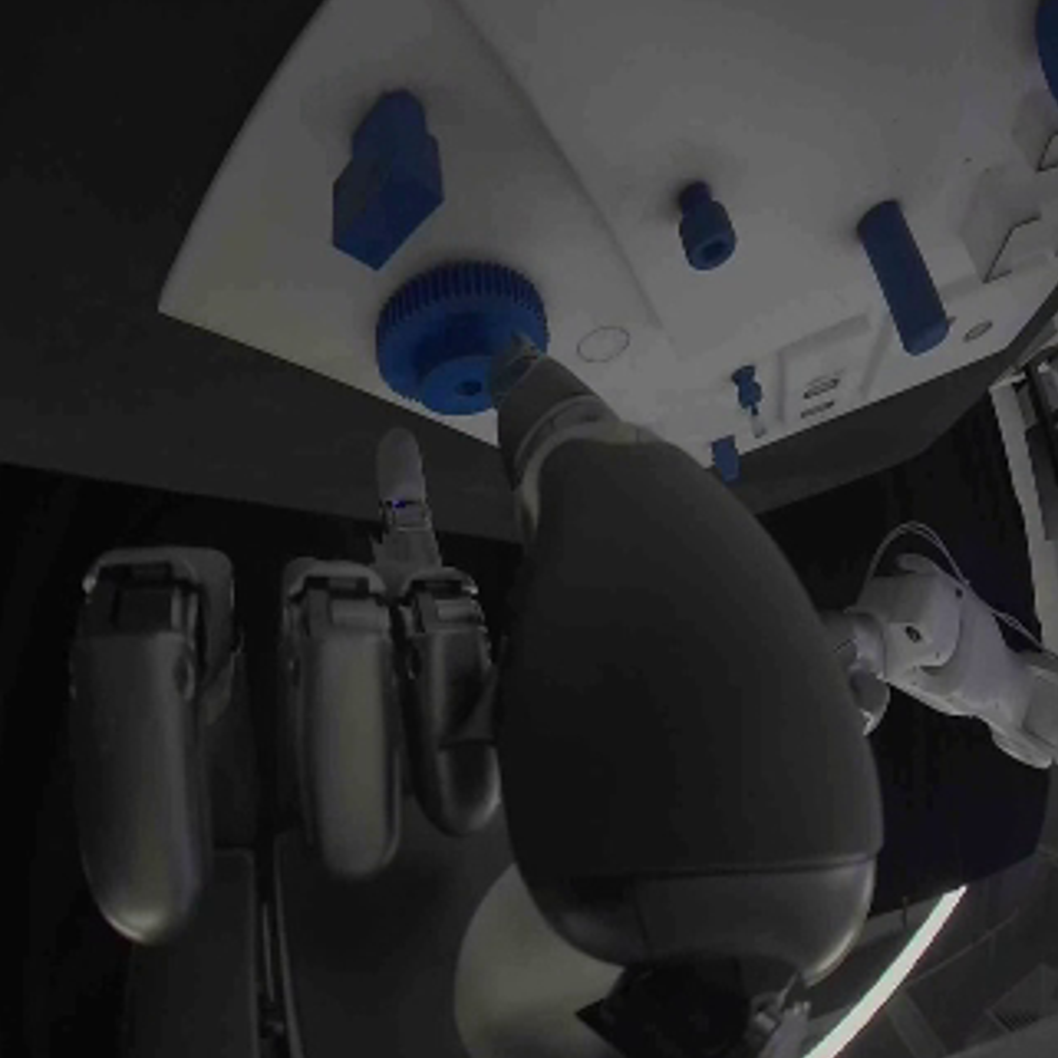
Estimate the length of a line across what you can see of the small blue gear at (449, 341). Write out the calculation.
Physical size: about 5.3 cm
Opposite edges: (401, 393), (514, 273)
Size in the image = sqrt((514 - 401)^2 + (393 - 273)^2) = 165 px
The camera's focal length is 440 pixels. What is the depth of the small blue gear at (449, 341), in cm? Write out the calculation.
Distance = focal length * physical size / size in the image = 440 * 5.3 / 165 = 14.1 cm
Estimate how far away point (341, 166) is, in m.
0.089
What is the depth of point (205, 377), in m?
0.151
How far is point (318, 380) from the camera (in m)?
0.172
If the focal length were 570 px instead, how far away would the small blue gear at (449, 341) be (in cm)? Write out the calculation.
Distance = focal length * physical size / size in the image = 570 * 5.3 / 165 = 18.3 cm
